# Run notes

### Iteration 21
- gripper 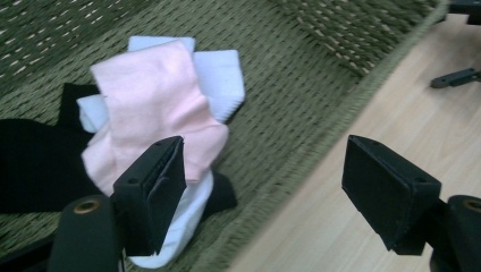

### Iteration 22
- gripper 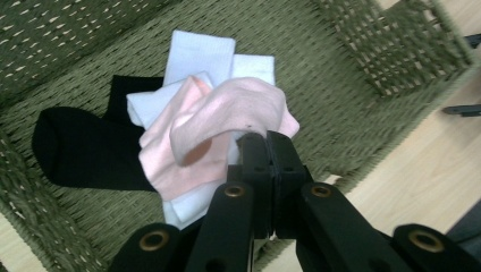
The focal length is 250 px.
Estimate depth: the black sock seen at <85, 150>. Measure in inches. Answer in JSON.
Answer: {"value_in": 9.6}
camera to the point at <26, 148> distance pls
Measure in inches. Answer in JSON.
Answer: {"value_in": 9.7}
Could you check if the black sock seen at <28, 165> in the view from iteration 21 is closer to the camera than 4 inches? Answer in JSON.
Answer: {"value": false}
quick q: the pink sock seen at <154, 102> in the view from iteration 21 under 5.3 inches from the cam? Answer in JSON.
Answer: {"value": false}
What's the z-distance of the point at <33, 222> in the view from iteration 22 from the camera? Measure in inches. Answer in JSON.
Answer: {"value_in": 7.7}
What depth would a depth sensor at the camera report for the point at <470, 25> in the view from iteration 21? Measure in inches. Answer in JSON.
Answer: {"value_in": 13.8}
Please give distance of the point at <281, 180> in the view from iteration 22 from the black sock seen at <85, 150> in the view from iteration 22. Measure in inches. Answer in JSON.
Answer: {"value_in": 9.2}
